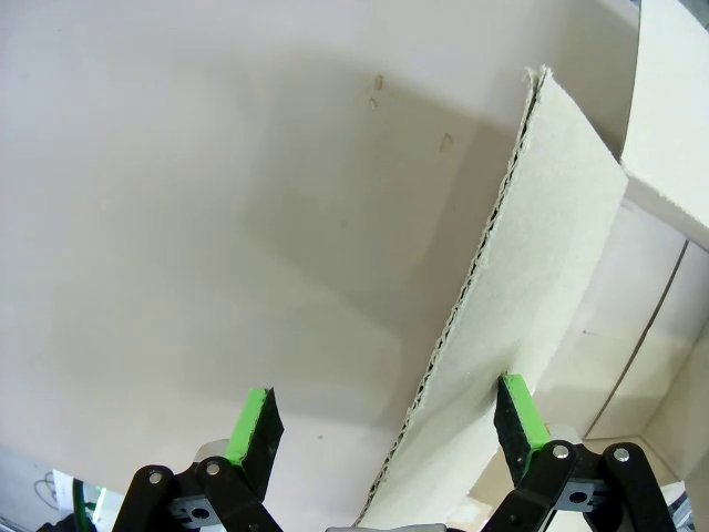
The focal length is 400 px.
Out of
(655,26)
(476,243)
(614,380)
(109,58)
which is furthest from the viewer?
(614,380)

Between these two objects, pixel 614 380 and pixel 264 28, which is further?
pixel 614 380

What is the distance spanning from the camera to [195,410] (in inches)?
11.49

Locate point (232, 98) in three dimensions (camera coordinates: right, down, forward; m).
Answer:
(-0.073, -0.104, 0.218)

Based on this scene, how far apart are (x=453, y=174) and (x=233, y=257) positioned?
6.06 inches

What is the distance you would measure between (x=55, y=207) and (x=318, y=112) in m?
0.192

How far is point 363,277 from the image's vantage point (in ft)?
0.888

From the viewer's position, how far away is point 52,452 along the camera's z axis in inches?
11.50

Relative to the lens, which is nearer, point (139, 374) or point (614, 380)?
point (139, 374)

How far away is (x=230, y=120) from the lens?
0.730 ft

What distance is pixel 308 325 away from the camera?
0.278m

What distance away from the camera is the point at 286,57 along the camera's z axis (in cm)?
21.4

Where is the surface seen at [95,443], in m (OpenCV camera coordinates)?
(-0.239, 0.159, 0.293)

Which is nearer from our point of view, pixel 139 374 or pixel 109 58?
pixel 109 58

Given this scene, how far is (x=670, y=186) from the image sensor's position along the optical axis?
169 mm

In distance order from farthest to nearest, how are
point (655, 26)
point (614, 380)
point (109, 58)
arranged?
1. point (614, 380)
2. point (109, 58)
3. point (655, 26)

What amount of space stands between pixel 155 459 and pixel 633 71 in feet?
1.731

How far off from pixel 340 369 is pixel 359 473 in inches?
4.84

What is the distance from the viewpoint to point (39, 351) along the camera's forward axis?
25.5cm

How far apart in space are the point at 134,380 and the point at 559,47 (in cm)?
40.5

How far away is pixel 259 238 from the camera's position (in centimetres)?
25.1

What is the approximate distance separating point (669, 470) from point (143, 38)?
2.134ft

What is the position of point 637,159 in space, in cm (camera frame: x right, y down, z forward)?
(14.3, -5.7, 16.2)
